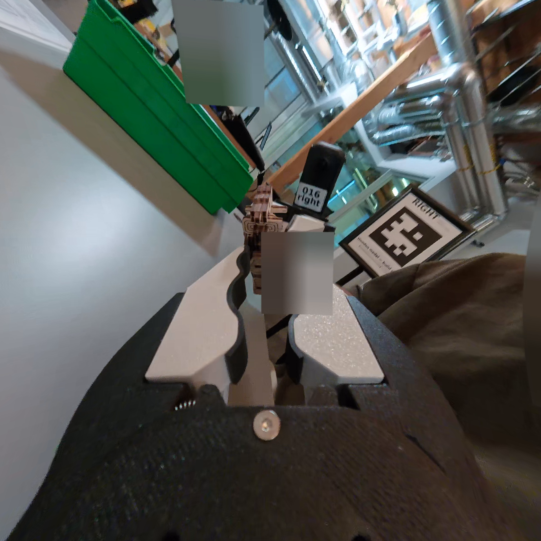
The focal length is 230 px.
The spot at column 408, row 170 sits three hundred twenty-four centimetres from the camera.
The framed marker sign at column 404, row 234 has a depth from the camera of seventy-four centimetres.
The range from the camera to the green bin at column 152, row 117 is thirty-three centimetres.
